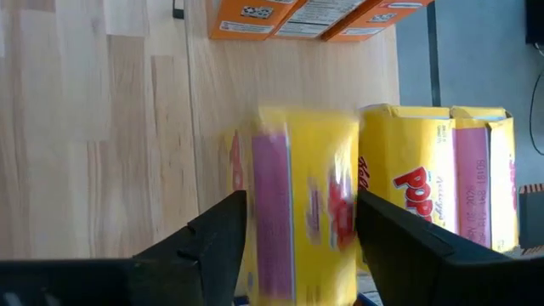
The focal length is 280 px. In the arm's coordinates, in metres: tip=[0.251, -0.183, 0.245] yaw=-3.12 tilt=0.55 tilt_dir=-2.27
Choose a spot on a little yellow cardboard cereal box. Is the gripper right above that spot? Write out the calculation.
Little yellow cardboard cereal box: pixel (302, 204)
Spot straight below the gripper: (304, 200)
Gap right in the picture ≈ -0.008 m
Gap up in the picture ≈ 0.000 m
Picture right, in the arm's axes = (cos(yaw), sin(yaw)) = (cos(-3.12), sin(-3.12)) = (-1.000, -0.022)
Picture up, in the arm's axes = (-sin(yaw), cos(yaw)) = (0.022, -1.000)
Move = gap right × picture right + gap up × picture up = -0.008 × (-1.000, -0.022) + 0.000 × (0.022, -1.000) = (0.008, 0.000) m
Goal = tip + move = (0.251, -0.183) + (0.008, 0.000) = (0.259, -0.183) m
Distance to move = √(0.008² + 0.000²) = 0.008 m
Lined up (within 0.02 m)? 0.008 < 0.02, so yes
